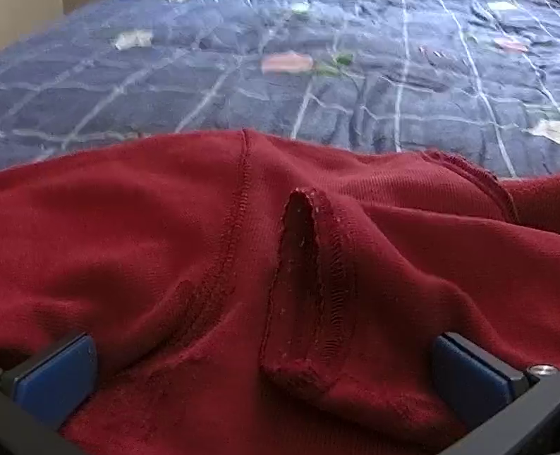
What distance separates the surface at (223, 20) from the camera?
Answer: 533 mm
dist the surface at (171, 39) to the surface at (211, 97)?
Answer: 167 mm
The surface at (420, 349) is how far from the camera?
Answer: 143 mm
